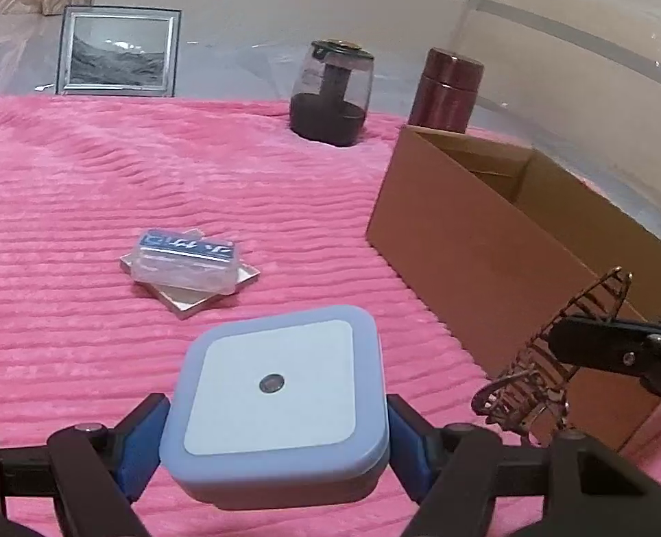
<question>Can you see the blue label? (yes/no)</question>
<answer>yes</answer>
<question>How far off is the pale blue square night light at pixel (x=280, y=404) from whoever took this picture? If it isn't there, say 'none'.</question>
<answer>12.8 centimetres</answer>
